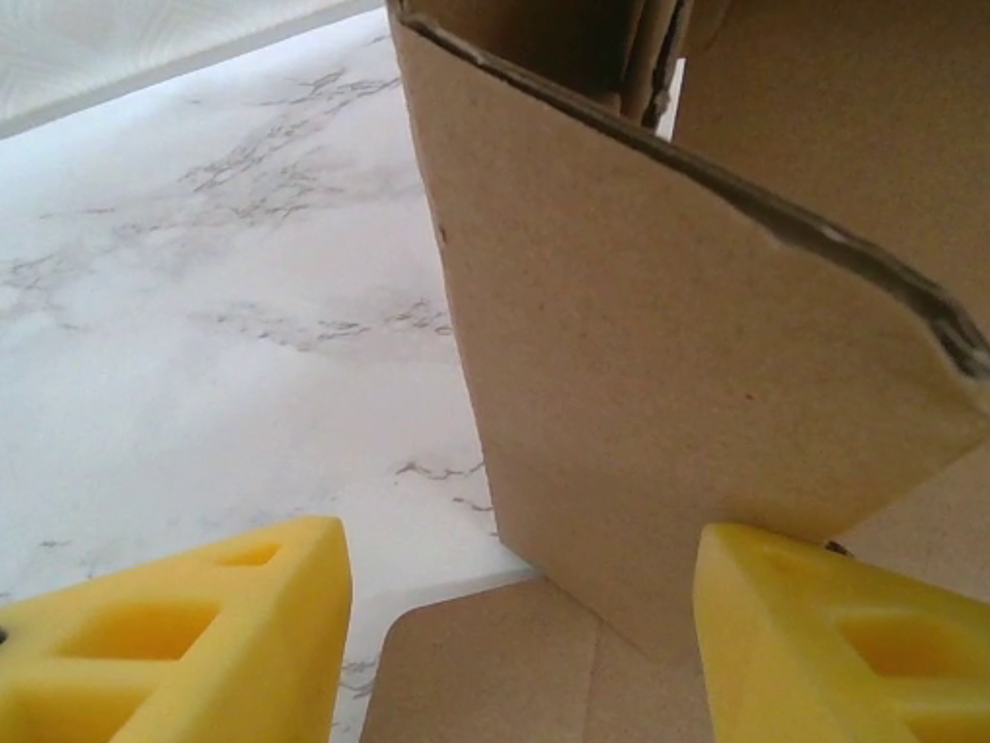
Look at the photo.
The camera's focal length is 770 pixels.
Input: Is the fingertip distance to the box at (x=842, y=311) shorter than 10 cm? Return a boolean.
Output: true
